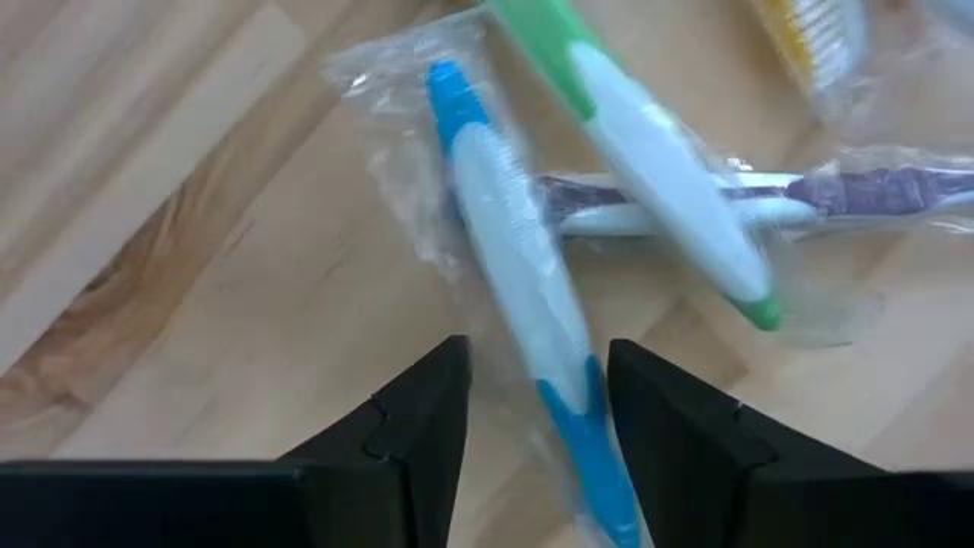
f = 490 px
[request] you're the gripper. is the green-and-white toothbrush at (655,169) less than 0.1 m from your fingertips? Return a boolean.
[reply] True
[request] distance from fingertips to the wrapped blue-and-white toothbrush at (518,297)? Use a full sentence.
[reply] The wrapped blue-and-white toothbrush at (518,297) lies roughly 19 mm from the fingertips.
